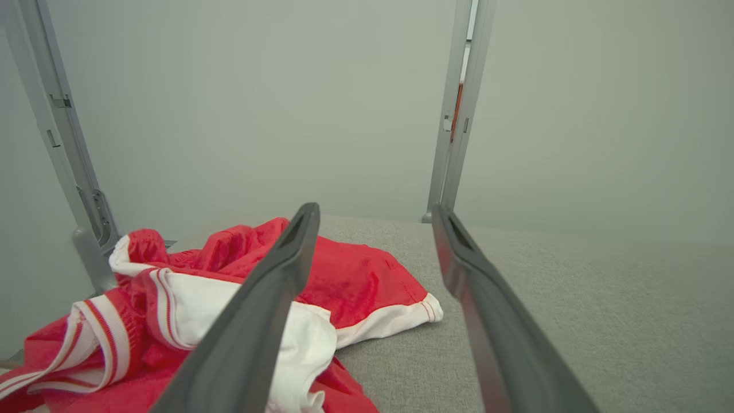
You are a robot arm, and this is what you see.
Prompt: How far from the camera would you say the garment located at (355,281) is?
[A] 266 millimeters
[B] 428 millimeters
[C] 165 millimeters
Response: [A]

Prompt: How far from the camera would you say pixel (581,120) is?
[A] 1277 millimeters
[B] 4906 millimeters
[C] 2503 millimeters
[D] 651 millimeters
Response: [D]

Prompt: How far from the camera would you say pixel (284,264) is?
[A] 76 millimeters
[B] 48 millimeters
[C] 187 millimeters
[D] 119 millimeters
Response: [A]

